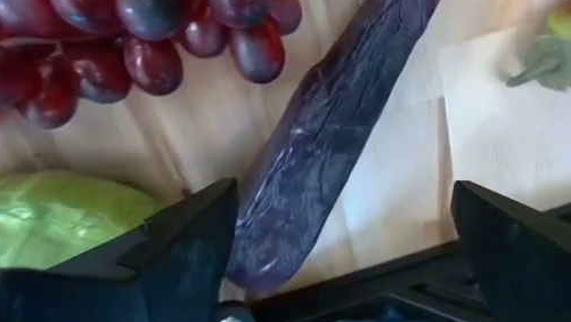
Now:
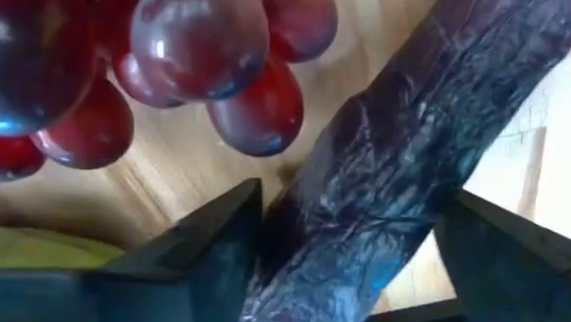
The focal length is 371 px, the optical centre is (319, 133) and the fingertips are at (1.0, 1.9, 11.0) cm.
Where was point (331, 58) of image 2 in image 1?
[298, 46]
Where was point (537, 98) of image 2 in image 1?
[432, 73]
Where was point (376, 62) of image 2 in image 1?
[326, 45]
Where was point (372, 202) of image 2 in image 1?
[329, 114]
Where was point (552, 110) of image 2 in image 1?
[444, 83]
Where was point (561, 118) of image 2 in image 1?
[451, 88]
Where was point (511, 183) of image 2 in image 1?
[430, 141]
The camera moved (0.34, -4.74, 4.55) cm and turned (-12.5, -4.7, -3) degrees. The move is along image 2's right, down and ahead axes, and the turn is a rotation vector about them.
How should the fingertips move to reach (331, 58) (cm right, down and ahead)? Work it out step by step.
In image 1: (298, 46)
Lens distortion: small
Without the rotation = (298, 46) rotated by (12.5, 4.7, 3) degrees = (335, -46)
Parallax in y = -46 - 58 = -104 px
Pixels from centre = -46 - 133 = -179 px
Depth = (focal length * move down - pixels from centre * move ahead) / parallax = (371 * (-4.74) - (-179) * 4.55) / (-104) = (-1758.54 - (-814.45)) / (-104) = -944.09 / (-104) = 9.1 cm
Right of the camera = (x - centre x) * depth / focal length = (331 - 319) * 9.1 / 371 = 0.3 cm
Down from the camera = (y - centre y) * depth / focal length = (58 - 133) * 9.1 / 371 = -1.8 cm
Offset = (right, down, depth) - fingertips = (0.3, -1.8, 9.1) - (1.0, 1.9, 11.0) = (-0.7, -3.7, -1.9) cm
If I closed now, would that point be between the fingertips? no
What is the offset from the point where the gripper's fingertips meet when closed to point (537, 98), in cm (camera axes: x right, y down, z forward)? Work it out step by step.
In image 1: (432, 73)
Lens distortion: small
Without the rotation = (432, 73) rotated by (12.5, 4.7, 3) degrees = (480, -10)
Parallax in y = -10 - 98 = -108 px
Pixels from centre = -10 - 133 = -143 px
Depth = (focal length * move down - pixels from centre * move ahead) / parallax = (371 * (-4.74) - (-143) * 4.55) / (-108) = (-1758.54 - (-650.65)) / (-108) = -1107.89 / (-108) = 10.3 cm
Right of the camera = (x - centre x) * depth / focal length = (537 - 319) * 10.3 / 371 = 6.1 cm
Down from the camera = (y - centre y) * depth / focal length = (98 - 133) * 10.3 / 371 = -1.0 cm
Offset = (right, down, depth) - fingertips = (6.1, -1.0, 10.3) - (1.0, 1.9, 11.0) = (5.1, -2.9, -0.7) cm
If I closed now, would that point be between the fingertips? no
